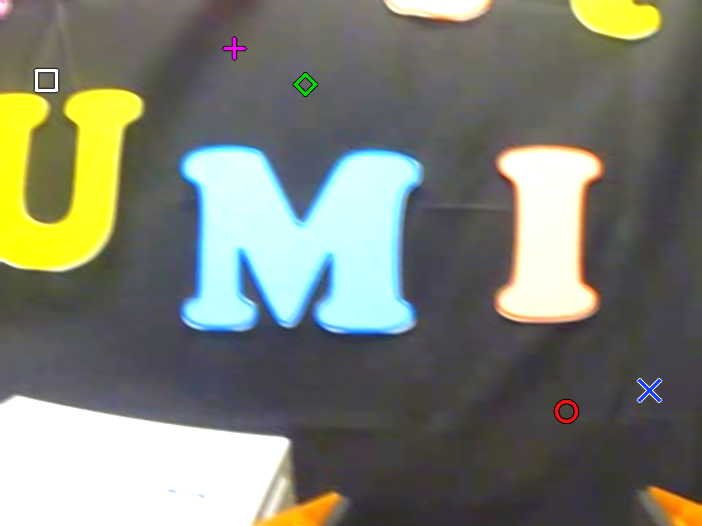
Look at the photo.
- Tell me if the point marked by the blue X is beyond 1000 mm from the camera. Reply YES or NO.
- NO
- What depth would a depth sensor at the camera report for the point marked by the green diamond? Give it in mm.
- 793 mm.
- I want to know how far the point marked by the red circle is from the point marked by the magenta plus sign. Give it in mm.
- Close to 803 mm.
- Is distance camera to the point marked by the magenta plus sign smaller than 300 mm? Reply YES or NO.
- NO
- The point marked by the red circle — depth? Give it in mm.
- 773 mm.
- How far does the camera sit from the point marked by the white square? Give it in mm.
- The camera is 796 mm from the point marked by the white square.
